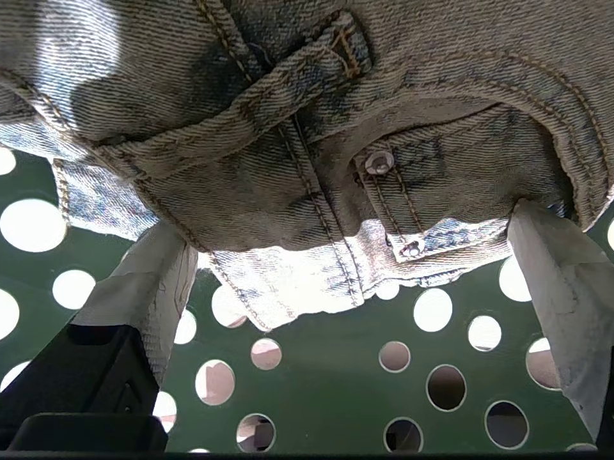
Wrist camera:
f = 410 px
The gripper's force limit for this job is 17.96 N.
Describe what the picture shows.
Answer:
A close-up view from a gripper shows a faded denim garment with stitched seams and a pocket between two pale-tipped fingers, in front of a dark green surface full of round holes.
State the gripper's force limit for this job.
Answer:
The gripper's force limit is 17.96 N.
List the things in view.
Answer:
A denim garment, a dark green surface with round holes, and two gripper fingers are in view.
What distance separates the spot at pixel column 229, row 178 from the camera (cm)? No need to be exact.
Answer:
11 centimeters from the camera.
Estimate how far the spot at pixel column 229, row 178 lies from the denim garment at column 320, row 128 in the physical scene. (in cm) No need to be exact.
Answer:
Best guess: 3 centimeters.
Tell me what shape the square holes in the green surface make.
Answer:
The holes in the green surface are round, not square.
